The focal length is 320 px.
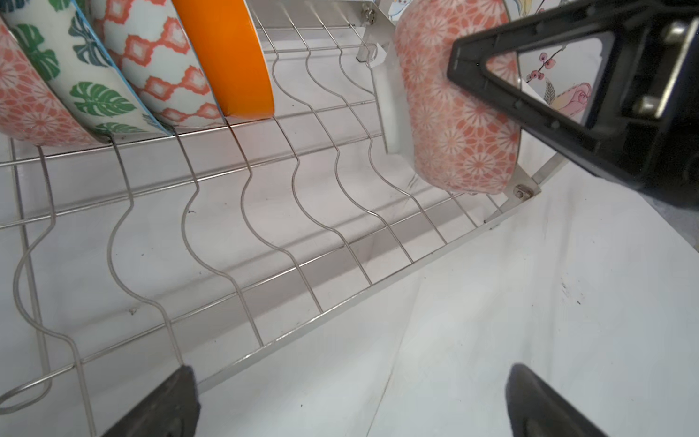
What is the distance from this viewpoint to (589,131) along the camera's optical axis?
0.110 meters

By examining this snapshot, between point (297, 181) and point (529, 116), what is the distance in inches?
8.04

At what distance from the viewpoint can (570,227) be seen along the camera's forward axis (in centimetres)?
37.4

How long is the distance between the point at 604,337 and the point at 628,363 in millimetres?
27

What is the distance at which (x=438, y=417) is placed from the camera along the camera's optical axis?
0.226 meters

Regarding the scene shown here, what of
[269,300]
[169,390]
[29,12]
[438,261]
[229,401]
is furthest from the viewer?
[438,261]

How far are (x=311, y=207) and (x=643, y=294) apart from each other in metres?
0.379

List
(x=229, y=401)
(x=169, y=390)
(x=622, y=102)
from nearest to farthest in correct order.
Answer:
(x=169, y=390)
(x=622, y=102)
(x=229, y=401)

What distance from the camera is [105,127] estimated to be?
0.191 metres

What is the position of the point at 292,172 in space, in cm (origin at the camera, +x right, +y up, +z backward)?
(-5.3, 4.1, -29.3)

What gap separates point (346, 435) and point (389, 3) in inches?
15.93

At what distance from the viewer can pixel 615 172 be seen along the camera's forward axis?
107 mm

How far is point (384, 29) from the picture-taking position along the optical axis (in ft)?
1.204

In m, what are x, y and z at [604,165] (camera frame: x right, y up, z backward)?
(0.090, 0.018, -0.109)

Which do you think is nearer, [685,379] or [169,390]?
[169,390]

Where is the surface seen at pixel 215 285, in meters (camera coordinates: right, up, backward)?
(-0.094, -0.044, -0.226)

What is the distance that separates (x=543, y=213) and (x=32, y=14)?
44.9 cm

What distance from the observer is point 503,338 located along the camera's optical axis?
0.892ft

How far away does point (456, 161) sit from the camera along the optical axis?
15.5 cm

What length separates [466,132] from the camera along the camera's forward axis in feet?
0.473

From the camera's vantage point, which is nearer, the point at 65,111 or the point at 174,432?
the point at 174,432

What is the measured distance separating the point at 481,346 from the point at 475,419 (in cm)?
5.1

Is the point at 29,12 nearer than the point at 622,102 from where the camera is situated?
No
